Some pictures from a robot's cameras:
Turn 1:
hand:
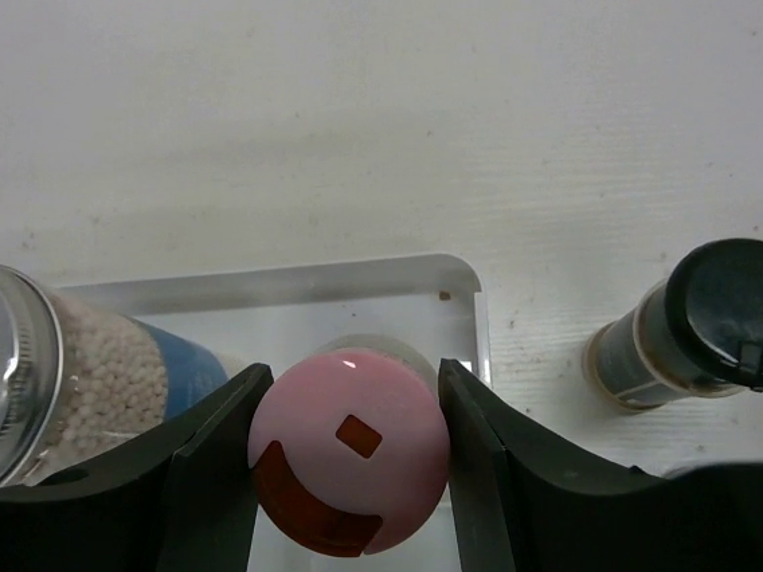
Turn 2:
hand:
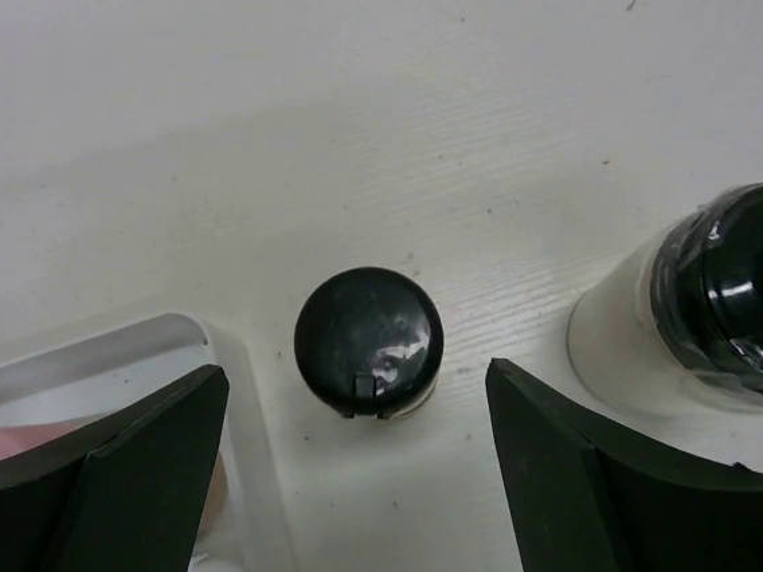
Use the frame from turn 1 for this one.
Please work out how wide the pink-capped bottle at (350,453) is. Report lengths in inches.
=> Approximately 1.7 in.
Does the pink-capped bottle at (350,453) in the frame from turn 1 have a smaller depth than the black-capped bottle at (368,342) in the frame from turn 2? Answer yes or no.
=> Yes.
